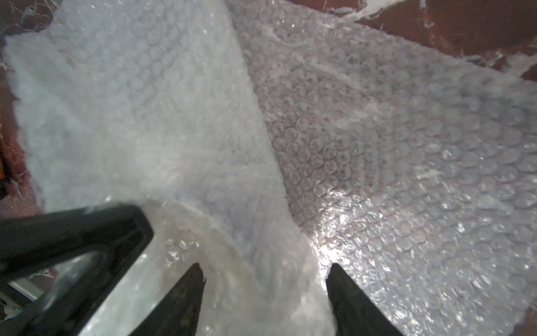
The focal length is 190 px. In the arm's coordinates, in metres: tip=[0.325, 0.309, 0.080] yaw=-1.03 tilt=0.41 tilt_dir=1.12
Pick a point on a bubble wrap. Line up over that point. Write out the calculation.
Bubble wrap: at (403, 131)
Where the gripper would land: (282, 220)
Gap right in the image ~ 0.081 m
Gap up in the image ~ 0.069 m
Image right, in the arm's axes = (cos(yaw), sin(yaw)) = (cos(-1.03), sin(-1.03)) = (0.515, -0.857)
Image up, in the arm's axes = (-sin(yaw), cos(yaw)) = (0.857, 0.515)
Move = gap right * image right + gap up * image up = 0.081 * (0.515, -0.857) + 0.069 * (0.857, 0.515) = (0.101, -0.034) m
Goal = tip + move = (0.325, 0.309) + (0.101, -0.034) = (0.426, 0.275) m
Length of the move = sqrt(0.101**2 + (-0.034)**2) = 0.107 m
Lined up before the move (within 0.02 m)? 0.107 >= 0.02, so no
